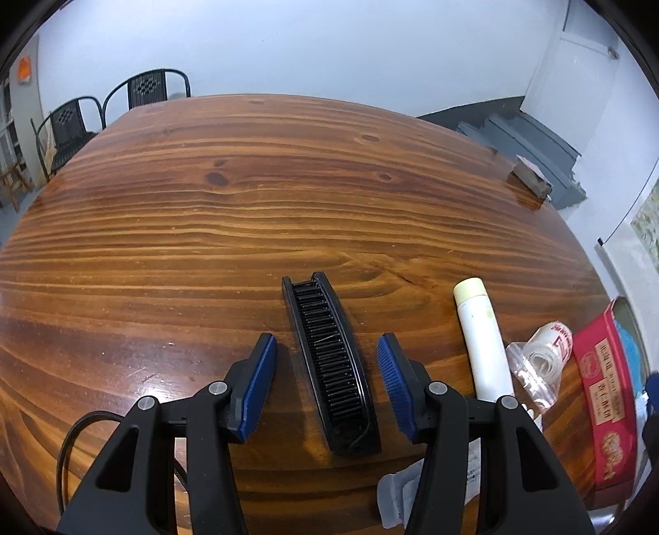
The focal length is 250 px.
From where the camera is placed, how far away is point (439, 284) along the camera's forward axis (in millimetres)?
174

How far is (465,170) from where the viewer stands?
1.089 feet

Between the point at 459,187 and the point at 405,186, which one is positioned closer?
the point at 405,186

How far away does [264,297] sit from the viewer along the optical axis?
144mm

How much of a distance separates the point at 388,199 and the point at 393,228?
1.68 inches

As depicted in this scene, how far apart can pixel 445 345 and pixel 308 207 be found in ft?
0.478

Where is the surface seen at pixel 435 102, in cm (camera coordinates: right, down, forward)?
(75.2, -117.6, 130.8)

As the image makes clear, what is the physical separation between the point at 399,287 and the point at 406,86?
1700 millimetres

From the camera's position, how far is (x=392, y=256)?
0.182 metres

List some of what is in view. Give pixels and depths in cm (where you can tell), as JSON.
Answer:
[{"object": "bagged white roll", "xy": [544, 354]}, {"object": "red tin", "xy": [606, 403]}, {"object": "wooden table", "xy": [206, 206], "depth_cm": 18.2}, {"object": "black comb", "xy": [317, 313], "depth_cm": 12.7}, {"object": "white tube", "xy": [480, 333], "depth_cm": 13.0}, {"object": "pale sachet", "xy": [396, 494]}]

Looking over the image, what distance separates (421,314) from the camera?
0.156 metres

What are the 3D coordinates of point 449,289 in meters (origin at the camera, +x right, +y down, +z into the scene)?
(0.094, 0.011, 0.173)

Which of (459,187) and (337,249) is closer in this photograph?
(337,249)

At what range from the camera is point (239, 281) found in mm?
147

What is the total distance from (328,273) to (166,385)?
0.388 feet

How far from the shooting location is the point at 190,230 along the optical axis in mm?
165

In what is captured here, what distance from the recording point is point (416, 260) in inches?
7.23
